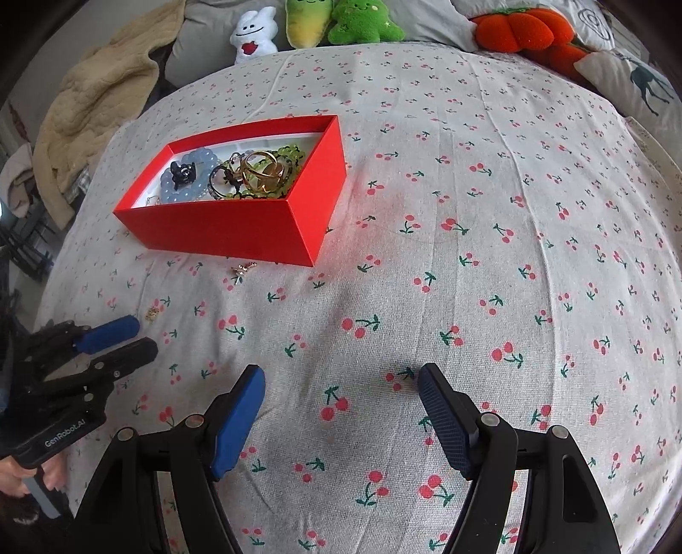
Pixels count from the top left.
distance camera the spot at column 174, row 107
[centimetres] A rough figure will do. Leave out the unit.
33
The spot at column 447, row 287 is how far from the camera? [centimetres] A rough figure will do. Leave out the unit.
13
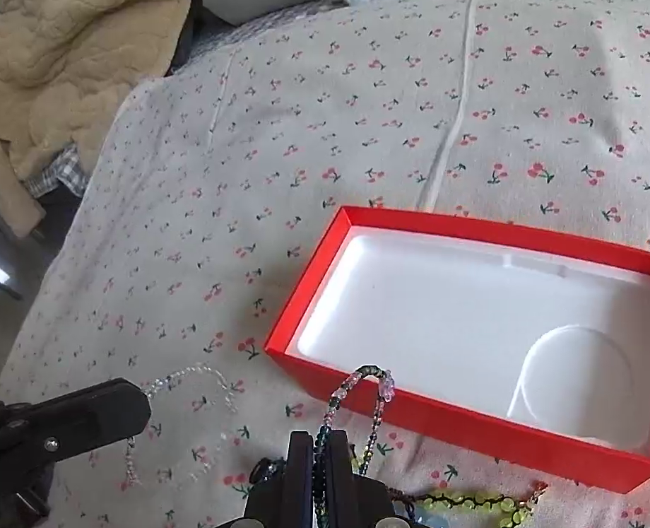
distance camera the red box seen at column 457, row 421
[centimetres] A rough figure will do. Leave out the unit.
15
The spot at column 3, row 283 is how far from the camera? [centimetres] A rough figure will do. Leave out the unit.
165
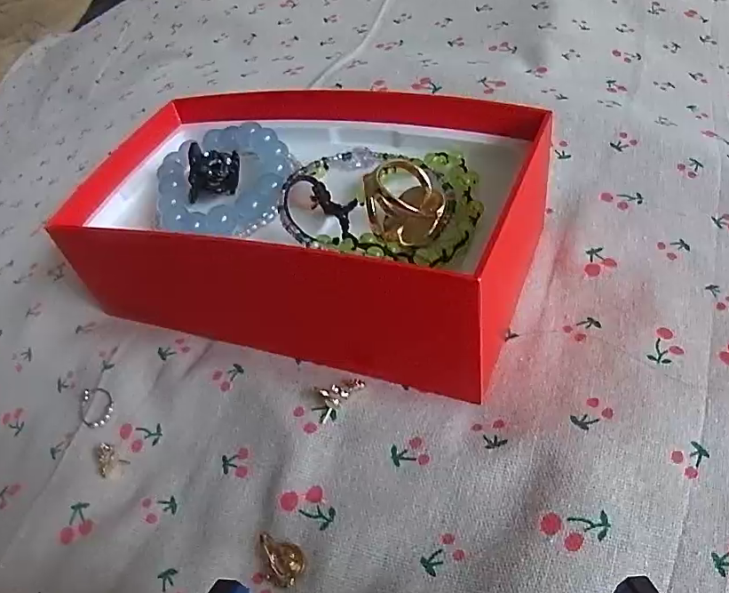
distance camera the small gold stud seen at column 108, row 459
[centimetres] A rough figure will do. Leave out the unit.
18
The red box seen at column 289, row 300 is how far from the camera? [centimetres] A rough figure will do. Leave out the unit.
17
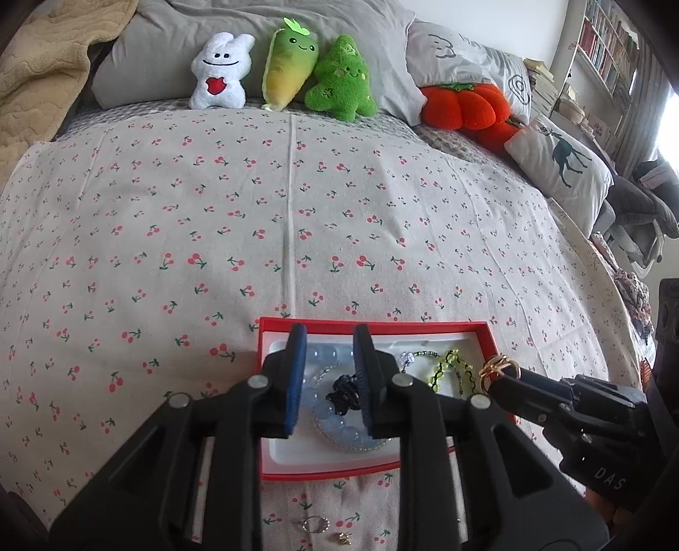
distance camera the spot at column 256, row 387
[centimetres] A rough figure will do. Leave out the unit.
7
The red box seen at column 327, row 471 is how far from the camera? [centimetres] A rough figure will do. Leave out the unit.
11
